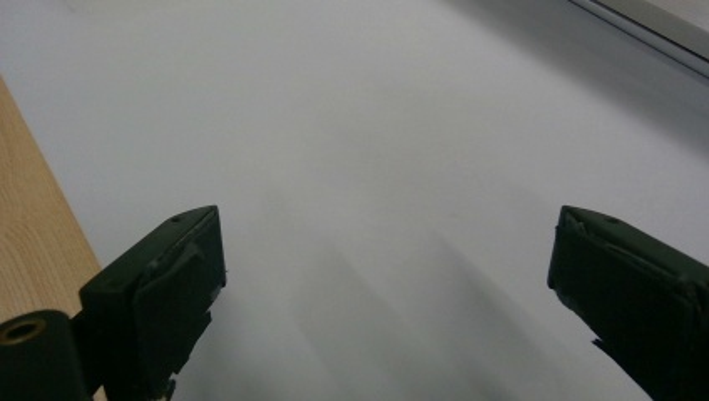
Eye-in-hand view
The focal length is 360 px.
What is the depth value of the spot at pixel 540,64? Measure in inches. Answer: Measured from the camera, the spot at pixel 540,64 is 6.8 inches away.
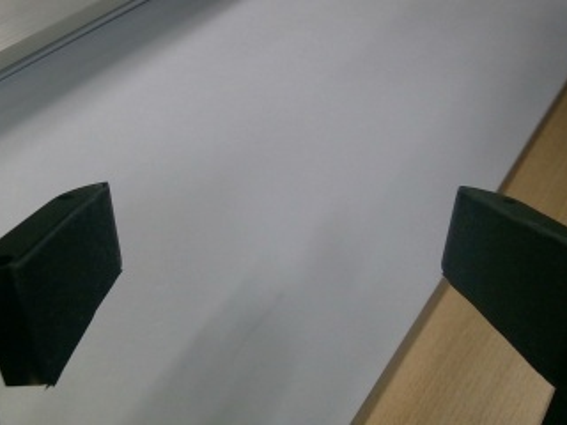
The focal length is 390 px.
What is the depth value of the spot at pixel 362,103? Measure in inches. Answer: Measured from the camera, the spot at pixel 362,103 is 8.5 inches away.
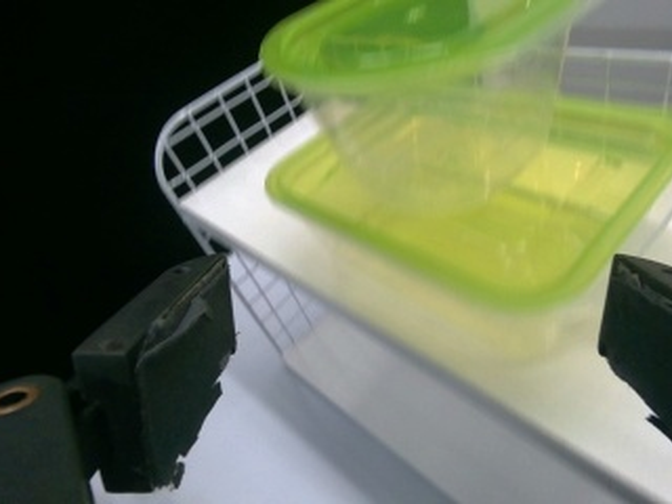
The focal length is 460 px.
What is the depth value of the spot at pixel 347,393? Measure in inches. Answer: Measured from the camera, the spot at pixel 347,393 is 15.4 inches away.
